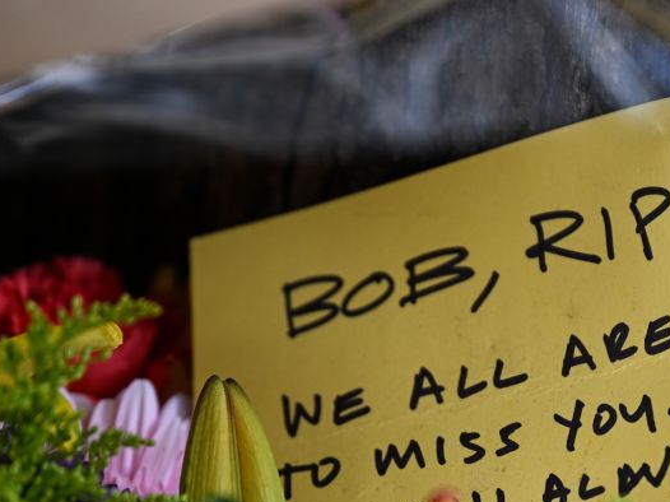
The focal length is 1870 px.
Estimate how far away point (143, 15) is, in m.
0.470
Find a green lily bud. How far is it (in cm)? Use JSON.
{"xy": [231, 478], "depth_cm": 43.4}
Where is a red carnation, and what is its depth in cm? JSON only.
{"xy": [59, 297], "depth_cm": 59.8}
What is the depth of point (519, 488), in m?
0.493
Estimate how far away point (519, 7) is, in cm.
55.9
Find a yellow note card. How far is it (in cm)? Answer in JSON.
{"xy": [627, 338], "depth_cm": 50.0}
